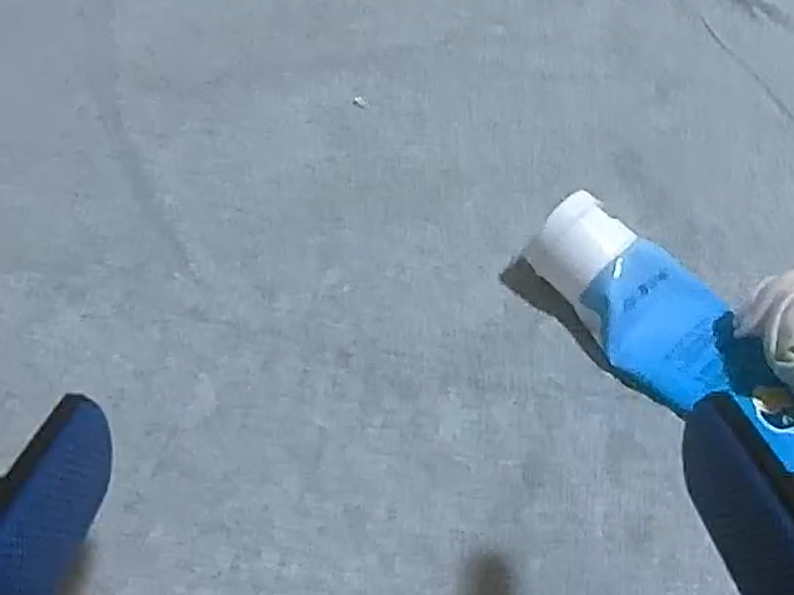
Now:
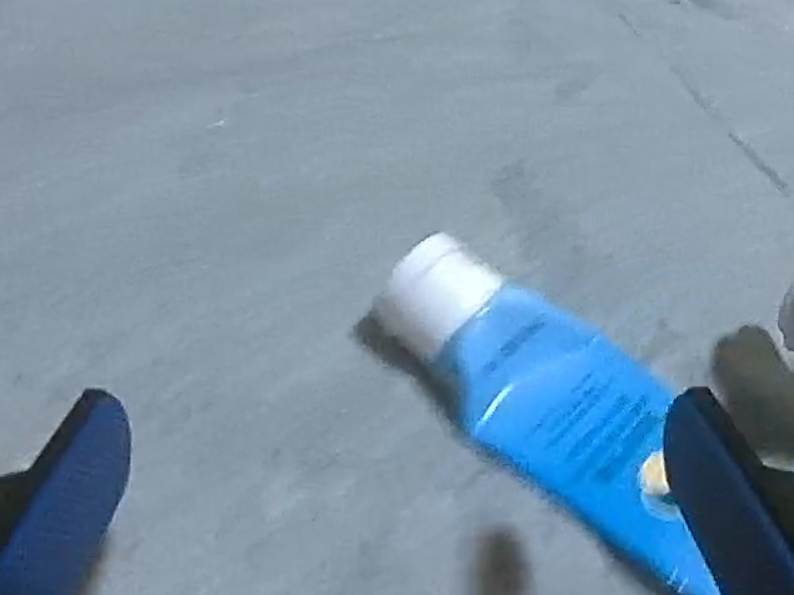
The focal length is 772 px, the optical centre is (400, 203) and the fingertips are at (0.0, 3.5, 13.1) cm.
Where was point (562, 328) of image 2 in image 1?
[683, 280]
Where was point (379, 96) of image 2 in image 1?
[497, 87]
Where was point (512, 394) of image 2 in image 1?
[643, 332]
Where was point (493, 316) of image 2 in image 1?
[628, 263]
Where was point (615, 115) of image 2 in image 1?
[705, 115]
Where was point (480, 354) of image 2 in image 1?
[618, 297]
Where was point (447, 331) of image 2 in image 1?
[587, 277]
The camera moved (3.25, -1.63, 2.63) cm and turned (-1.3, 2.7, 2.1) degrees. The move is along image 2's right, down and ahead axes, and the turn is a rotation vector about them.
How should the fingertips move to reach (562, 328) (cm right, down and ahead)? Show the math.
Match in image 1: (683, 280)
Lens distortion: too large to triangulate
Depth ~ 19.2 cm
Right of the camera = (x - centre x) * depth / focal length = (562 - 400) * 19.2 / 772 = 4.0 cm
Down from the camera = (y - centre y) * depth / focal length = (328 - 203) * 19.2 / 772 = 3.1 cm
From the fingertips = (right, down, depth) - fingertips = (4.0, 3.1, 19.2) - (0.0, 3.5, 13.1) = (4.0, -0.4, 6.1) cm
Is that point where the fingertips would close? no
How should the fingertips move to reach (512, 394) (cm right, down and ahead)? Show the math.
Match in image 1: (643, 332)
Lens distortion: too large to triangulate
Depth ~ 17.9 cm
Right of the camera ~ 2.7 cm
Down from the camera ~ 4.6 cm
From the fingertips = (right, down, depth) - fingertips = (2.7, 4.6, 17.9) - (0.0, 3.5, 13.1) = (2.7, 1.1, 4.8) cm
Is that point where the fingertips would close? no
